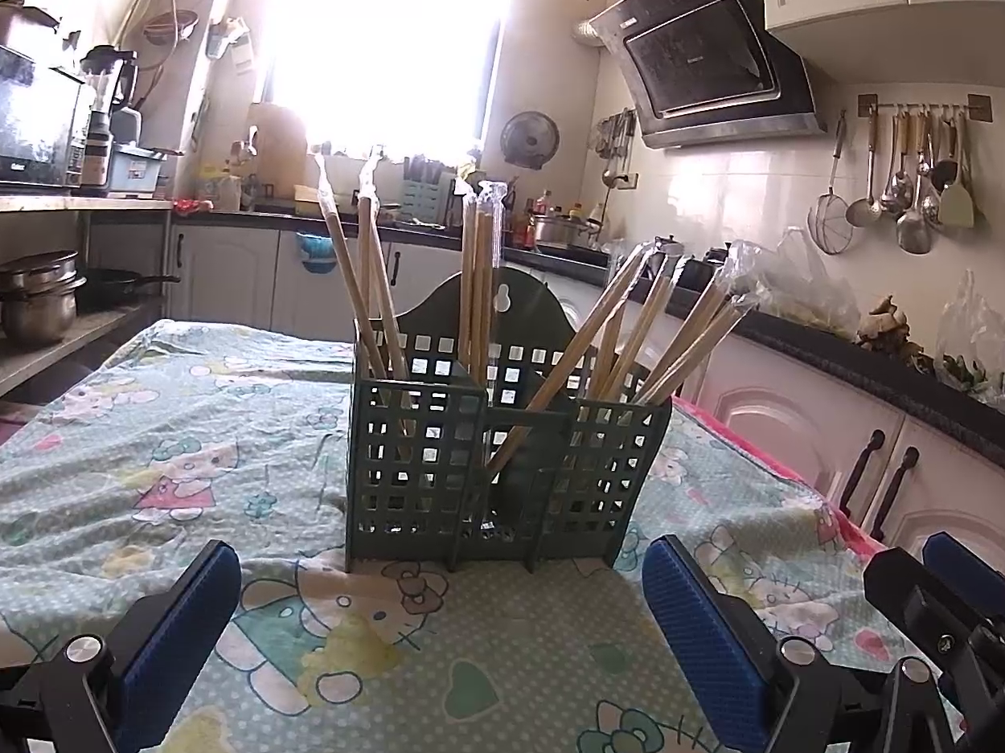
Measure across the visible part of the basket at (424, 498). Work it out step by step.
Actual span ≈ 17.4 cm
Edges: (504, 559), (517, 270)
Span in the image = √((517 − 504)² + (559 − 270)²) = 289 px
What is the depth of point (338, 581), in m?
0.241
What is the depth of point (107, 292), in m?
1.276
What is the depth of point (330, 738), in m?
0.155
